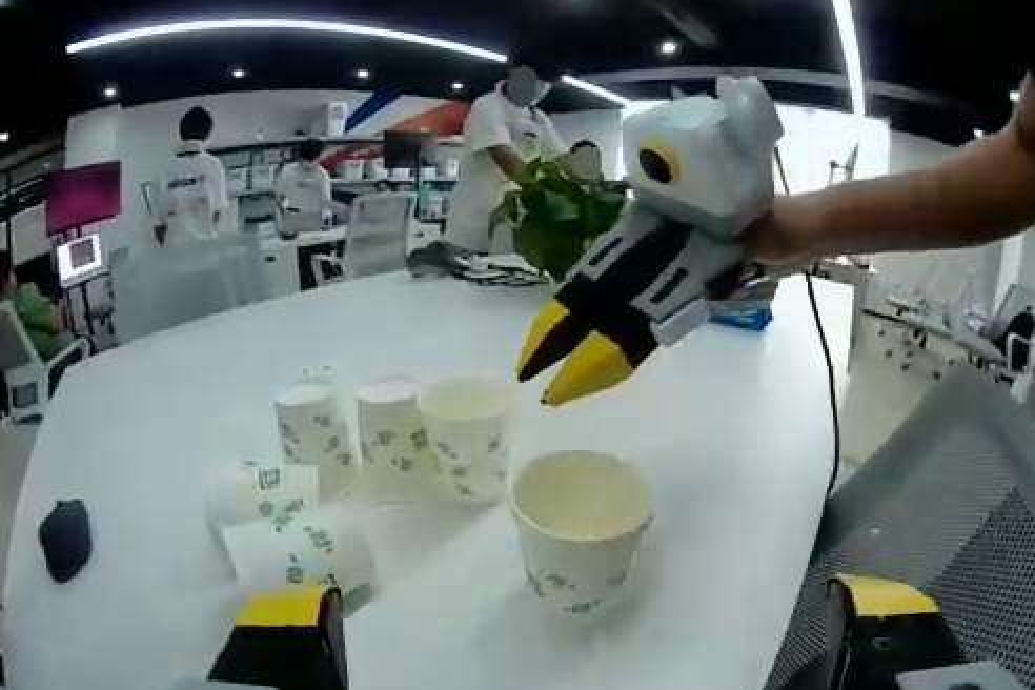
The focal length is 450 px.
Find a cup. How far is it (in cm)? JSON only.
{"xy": [579, 499], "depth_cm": 23.7}
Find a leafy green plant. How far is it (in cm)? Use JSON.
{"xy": [556, 213], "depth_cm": 80.9}
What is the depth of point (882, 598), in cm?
7.7
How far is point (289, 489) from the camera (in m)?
0.242
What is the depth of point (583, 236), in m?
0.850
